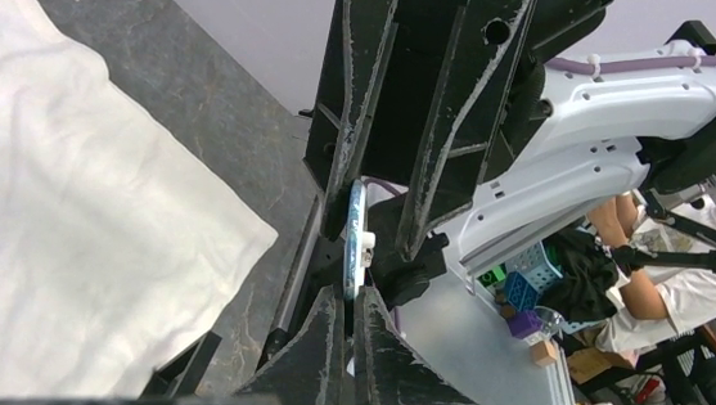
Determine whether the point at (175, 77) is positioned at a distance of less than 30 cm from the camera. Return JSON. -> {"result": false}
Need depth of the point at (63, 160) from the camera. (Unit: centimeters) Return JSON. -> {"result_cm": 43.1}
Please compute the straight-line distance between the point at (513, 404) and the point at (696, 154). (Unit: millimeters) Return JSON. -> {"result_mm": 457}
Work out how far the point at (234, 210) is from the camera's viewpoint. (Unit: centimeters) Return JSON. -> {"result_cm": 55.0}
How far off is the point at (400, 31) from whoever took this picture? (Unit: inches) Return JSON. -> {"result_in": 8.0}
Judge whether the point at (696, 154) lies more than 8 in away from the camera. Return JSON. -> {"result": true}
